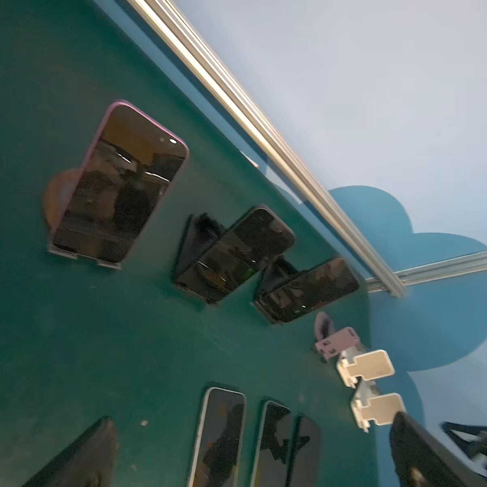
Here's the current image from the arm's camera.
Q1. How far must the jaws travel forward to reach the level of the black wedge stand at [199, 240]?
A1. around 29.8 cm

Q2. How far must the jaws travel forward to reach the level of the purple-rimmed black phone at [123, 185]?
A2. around 17.1 cm

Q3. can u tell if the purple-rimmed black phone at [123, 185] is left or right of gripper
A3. left

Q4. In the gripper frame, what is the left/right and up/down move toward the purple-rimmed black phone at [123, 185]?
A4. 11.2 cm left; 3.6 cm up

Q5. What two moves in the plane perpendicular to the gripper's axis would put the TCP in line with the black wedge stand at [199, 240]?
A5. 8.0 cm left; 6.6 cm down

